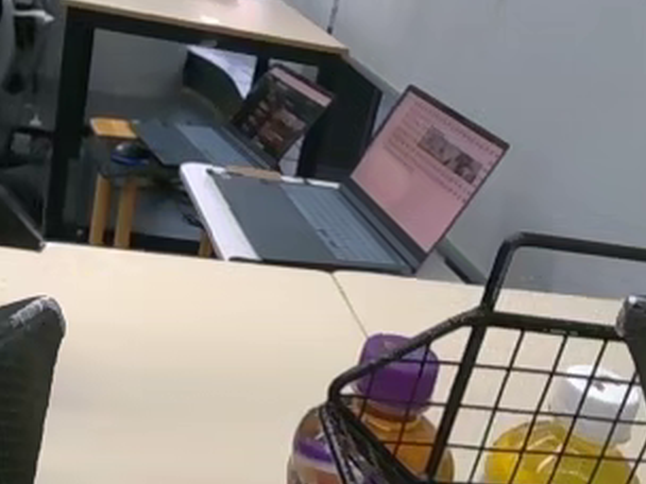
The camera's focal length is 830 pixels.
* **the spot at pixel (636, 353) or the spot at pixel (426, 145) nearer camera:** The spot at pixel (636, 353)
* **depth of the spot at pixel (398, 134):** 1.3 m
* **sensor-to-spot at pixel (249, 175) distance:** 1.4 m
